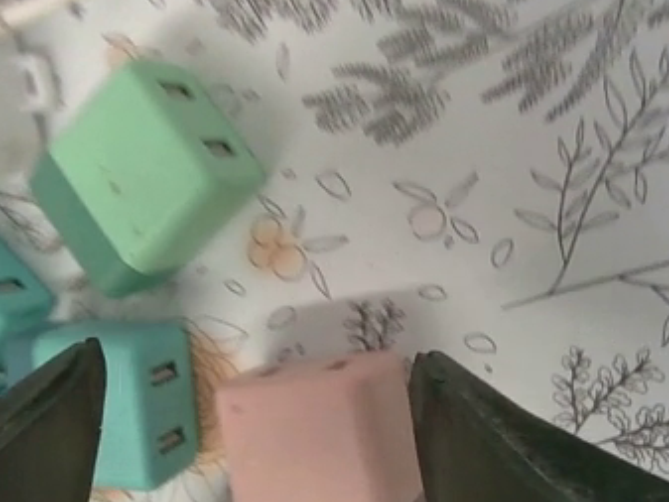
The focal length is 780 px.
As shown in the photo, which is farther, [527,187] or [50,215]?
[50,215]

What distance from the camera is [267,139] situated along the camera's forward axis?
7.53 inches

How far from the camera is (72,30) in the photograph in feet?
0.695

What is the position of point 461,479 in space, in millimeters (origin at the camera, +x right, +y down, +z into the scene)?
(18, 33, 113)

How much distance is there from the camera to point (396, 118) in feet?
0.581

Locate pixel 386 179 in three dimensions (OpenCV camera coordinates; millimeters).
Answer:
(11, -16, 180)

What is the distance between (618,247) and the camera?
6.36 inches

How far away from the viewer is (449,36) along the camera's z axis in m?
0.170

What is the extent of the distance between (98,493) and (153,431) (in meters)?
0.057

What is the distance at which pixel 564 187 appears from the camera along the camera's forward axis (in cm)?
16.4

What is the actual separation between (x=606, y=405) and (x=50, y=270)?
15.6cm

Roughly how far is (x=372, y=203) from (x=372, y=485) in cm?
6.3

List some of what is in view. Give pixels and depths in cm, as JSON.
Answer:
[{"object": "teal plug", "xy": [139, 397], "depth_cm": 18.7}, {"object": "mat", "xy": [620, 90], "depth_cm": 15.7}, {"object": "pink plug", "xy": [312, 457], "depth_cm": 16.7}, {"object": "green plug", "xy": [147, 173], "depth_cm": 17.6}]

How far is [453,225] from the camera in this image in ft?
0.574

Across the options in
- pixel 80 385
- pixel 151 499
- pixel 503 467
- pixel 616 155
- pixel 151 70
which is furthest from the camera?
pixel 151 499

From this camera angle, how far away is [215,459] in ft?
0.695

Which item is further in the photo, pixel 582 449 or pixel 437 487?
pixel 437 487

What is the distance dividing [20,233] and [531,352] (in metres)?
0.152
